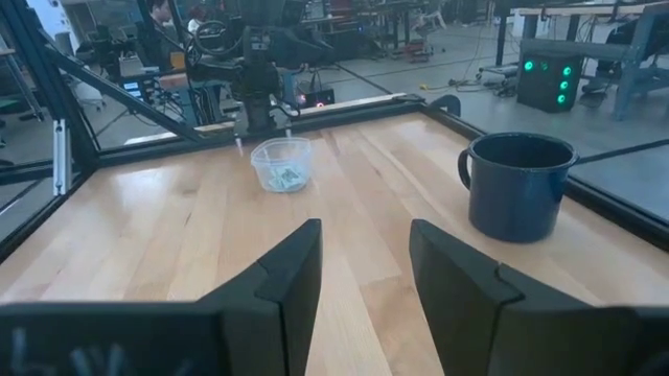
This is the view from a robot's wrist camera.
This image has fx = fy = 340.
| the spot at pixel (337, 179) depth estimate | 0.533 m |
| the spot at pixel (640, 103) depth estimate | 3.279 m |
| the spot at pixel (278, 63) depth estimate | 0.554 m |
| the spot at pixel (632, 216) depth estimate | 0.355 m |
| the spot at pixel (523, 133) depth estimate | 0.394 m |
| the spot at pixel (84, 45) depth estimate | 1.548 m |
